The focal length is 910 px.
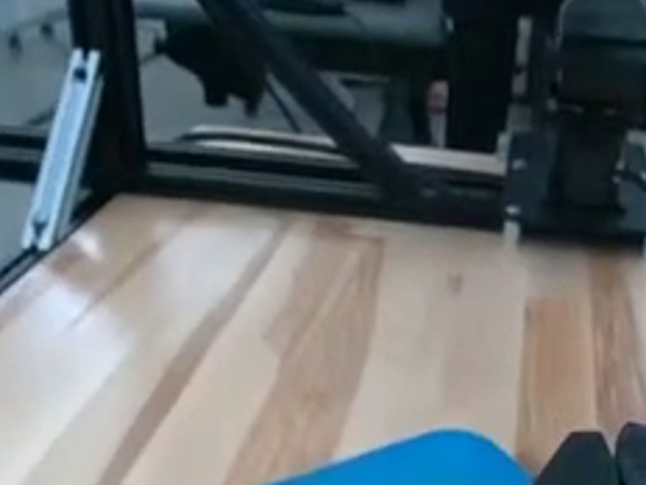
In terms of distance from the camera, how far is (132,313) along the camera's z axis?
1.897 ft

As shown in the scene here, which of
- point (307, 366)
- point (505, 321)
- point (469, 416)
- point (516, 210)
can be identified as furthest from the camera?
point (516, 210)

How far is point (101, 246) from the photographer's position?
66.2cm

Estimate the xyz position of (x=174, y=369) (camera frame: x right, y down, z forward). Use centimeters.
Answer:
(-7.9, 7.1, 51.8)

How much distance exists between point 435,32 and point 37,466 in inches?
29.67

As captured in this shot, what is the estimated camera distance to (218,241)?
67.3cm

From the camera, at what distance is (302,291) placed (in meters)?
0.602

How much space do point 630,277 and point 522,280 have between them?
0.082 metres

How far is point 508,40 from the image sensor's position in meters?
1.026

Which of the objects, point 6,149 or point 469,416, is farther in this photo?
point 6,149

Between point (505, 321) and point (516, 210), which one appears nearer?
point (505, 321)

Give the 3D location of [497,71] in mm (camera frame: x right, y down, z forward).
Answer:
(203, -198, 1045)

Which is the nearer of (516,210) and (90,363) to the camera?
(90,363)

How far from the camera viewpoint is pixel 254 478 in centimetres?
42.9

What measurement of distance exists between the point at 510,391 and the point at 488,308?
3.86 inches

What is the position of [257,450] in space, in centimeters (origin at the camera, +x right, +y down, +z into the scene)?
(-3.1, 10.2, 45.0)

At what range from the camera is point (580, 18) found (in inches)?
24.65

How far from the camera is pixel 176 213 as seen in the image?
28.36 inches

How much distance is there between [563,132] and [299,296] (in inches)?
9.24

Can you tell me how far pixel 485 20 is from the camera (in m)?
1.025

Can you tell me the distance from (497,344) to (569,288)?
0.097 m

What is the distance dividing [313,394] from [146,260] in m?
0.200

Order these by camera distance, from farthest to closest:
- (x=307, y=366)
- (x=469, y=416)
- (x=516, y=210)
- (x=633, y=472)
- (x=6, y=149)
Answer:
(x=6, y=149)
(x=516, y=210)
(x=307, y=366)
(x=469, y=416)
(x=633, y=472)
